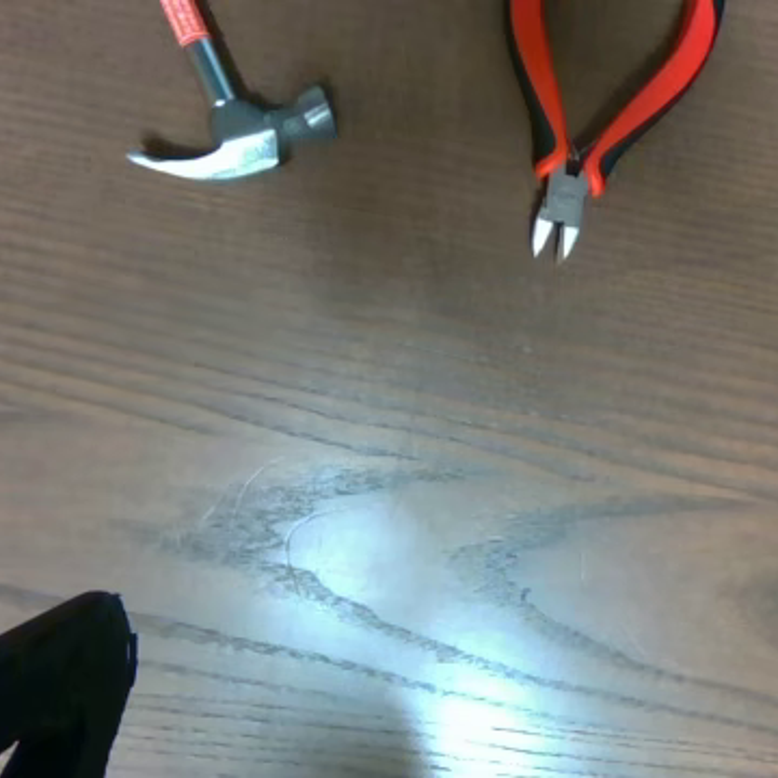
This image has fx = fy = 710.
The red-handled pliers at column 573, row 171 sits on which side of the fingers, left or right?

right

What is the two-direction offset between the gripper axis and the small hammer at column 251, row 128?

Left 7.1 centimetres and up 4.9 centimetres

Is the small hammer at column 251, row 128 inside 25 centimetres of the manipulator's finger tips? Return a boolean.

True

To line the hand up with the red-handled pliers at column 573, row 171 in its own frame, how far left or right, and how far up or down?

Right 3.3 centimetres and up 3.4 centimetres

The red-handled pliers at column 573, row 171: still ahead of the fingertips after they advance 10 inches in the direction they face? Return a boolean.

False

